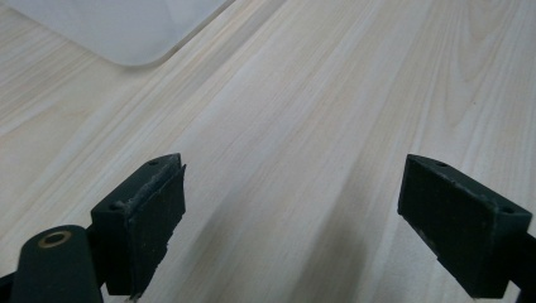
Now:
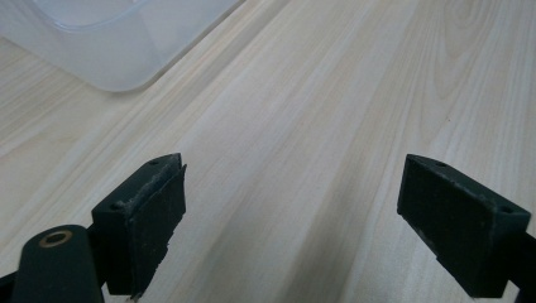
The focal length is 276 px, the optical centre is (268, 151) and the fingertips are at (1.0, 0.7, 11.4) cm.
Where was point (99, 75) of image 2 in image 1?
[114, 45]
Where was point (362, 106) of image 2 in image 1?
[385, 87]
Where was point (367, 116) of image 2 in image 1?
[390, 97]
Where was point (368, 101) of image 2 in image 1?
[391, 82]
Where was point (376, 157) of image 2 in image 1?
[400, 138]
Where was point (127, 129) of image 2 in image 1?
[142, 104]
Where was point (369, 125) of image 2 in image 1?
[392, 106]
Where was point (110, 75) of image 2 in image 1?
[126, 46]
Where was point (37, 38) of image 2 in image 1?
[48, 6]
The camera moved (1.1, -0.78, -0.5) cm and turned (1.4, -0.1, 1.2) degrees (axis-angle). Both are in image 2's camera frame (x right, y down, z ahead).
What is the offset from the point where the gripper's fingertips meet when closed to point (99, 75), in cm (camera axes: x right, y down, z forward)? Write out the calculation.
Match in image 1: (114, 45)
Lens distortion: small
Corrected for the turn = (114, 45) rotated by (-1.4, 0.1, -1.2) degrees = (114, 56)
Disparity in y = 56 - 75 = -19 px
Pixels from centre = 56 - 151 = -95 px
Depth = (focal length * move down - pixels from centre * move ahead) / disparity = (276 * (-0.78) - (-95) * (-0.5)) / (-19) = (-215.28 - 47.5) / (-19) = -262.78 / (-19) = 13.8 cm
Right of the camera ~ -8.6 cm
Down from the camera ~ -3.9 cm
From the fingertips = (right, down, depth) - fingertips = (-8.6, -3.9, 13.8) - (1.0, 0.7, 11.4) = (-9.6, -4.6, 2.4) cm
Between the fingers? no
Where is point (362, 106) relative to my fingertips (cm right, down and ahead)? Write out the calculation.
Match in image 1: (385, 87)
Lens distortion: small
Corrected for the turn = (385, 87) rotated by (-1.4, 0.1, -1.2) degrees = (384, 92)
Disparity in x = 384 - 362 = 22 px
Pixels from centre = 384 - 268 = 116 px
Depth = (focal length * move right - pixels from centre * move ahead) / disparity = (276 * 1.1 - 116 * (-0.5)) / 22 = (303.6 - (-58)) / 22 = 361.6 / 22 = 16.4 cm
Right of the camera = (x - centre x) * depth / focal length = (362 - 268) * 16.4 / 276 = 5.6 cm
Down from the camera = (y - centre y) * depth / focal length = (106 - 151) * 16.4 / 276 = -2.7 cm
From the fingertips = (right, down, depth) - fingertips = (5.6, -2.7, 16.4) - (1.0, 0.7, 11.4) = (4.6, -3.4, 5.0) cm
Between the fingers? no
